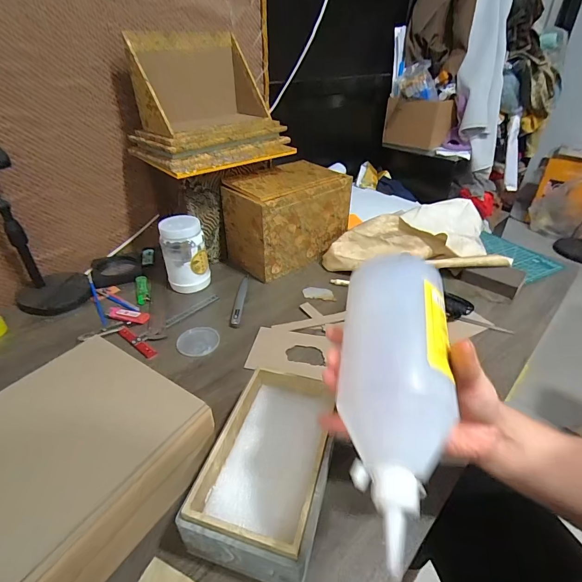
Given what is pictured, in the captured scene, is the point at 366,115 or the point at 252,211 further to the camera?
the point at 366,115

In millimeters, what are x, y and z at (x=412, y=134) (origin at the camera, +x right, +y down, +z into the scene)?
(430, -555, 1236)

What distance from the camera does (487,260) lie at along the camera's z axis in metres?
0.677

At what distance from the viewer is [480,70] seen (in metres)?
1.182

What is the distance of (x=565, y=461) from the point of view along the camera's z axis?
0.956ft

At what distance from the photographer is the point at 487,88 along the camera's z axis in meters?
1.202

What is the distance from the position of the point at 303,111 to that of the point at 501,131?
0.869 metres

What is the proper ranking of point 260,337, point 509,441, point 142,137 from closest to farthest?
point 509,441 → point 260,337 → point 142,137

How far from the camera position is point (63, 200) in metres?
0.644

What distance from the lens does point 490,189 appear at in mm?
1492

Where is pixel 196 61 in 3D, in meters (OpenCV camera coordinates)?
(-0.176, -0.428, 0.652)

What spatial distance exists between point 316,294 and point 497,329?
1.008ft

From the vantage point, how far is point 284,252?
2.238ft

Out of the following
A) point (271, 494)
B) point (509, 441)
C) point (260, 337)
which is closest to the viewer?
point (509, 441)

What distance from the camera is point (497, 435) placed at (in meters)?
0.277

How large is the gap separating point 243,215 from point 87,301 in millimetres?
320

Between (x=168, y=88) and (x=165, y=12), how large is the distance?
0.389 feet

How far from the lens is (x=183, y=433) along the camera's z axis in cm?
33.8

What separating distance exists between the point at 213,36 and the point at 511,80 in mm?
1117

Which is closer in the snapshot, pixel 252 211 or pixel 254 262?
pixel 252 211

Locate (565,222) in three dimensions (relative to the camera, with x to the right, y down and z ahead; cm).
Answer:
(178.8, -44.6, 228.0)

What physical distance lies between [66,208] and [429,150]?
1157mm

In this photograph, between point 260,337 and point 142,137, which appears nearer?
point 260,337
